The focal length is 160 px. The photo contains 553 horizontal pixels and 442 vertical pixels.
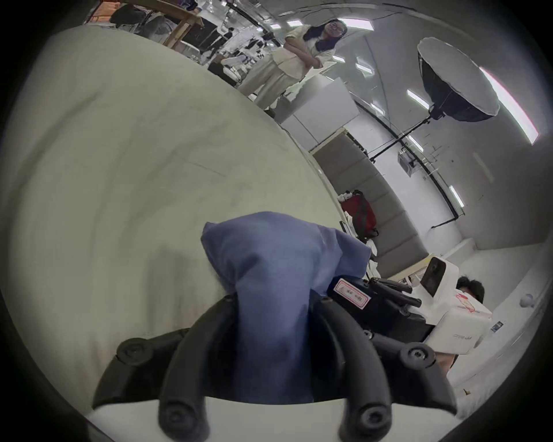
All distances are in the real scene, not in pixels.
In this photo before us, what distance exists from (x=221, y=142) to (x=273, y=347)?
28.9cm

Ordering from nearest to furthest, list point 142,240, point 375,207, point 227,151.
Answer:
point 142,240
point 227,151
point 375,207

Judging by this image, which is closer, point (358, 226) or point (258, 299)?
point (258, 299)

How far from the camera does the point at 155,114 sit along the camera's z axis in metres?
0.151

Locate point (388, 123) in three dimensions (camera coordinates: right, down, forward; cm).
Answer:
(494.9, -436.5, 532.1)

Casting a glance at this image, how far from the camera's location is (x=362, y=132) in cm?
598.2

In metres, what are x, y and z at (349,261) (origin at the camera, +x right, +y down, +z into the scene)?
(0.081, 0.045, 0.169)

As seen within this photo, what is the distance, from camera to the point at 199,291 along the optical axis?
0.107m

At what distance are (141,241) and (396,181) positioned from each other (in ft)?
23.738

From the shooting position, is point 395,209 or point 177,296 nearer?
point 177,296

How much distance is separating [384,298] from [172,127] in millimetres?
323

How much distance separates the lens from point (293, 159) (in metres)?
0.632

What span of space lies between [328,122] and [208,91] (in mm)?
3303

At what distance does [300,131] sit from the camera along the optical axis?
3.025 meters

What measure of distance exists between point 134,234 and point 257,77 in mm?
1537

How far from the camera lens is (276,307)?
0.079 m

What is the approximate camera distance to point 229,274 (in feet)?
0.336

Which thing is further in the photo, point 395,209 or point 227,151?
point 395,209

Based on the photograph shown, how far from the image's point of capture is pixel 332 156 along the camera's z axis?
1.185m

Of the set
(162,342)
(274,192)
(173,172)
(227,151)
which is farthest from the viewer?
(274,192)

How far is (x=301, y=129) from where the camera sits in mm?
2989

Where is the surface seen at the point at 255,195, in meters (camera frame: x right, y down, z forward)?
(-0.033, -0.039, 0.245)

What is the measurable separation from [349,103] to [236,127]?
11.209ft
